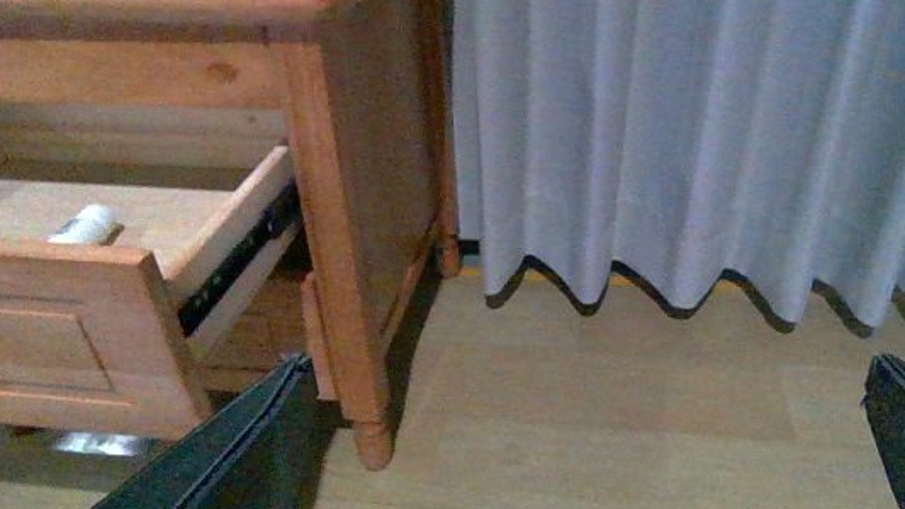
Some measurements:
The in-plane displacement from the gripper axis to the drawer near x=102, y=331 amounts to 237mm left and 157mm down.
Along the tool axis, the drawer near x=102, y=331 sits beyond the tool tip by 205mm.
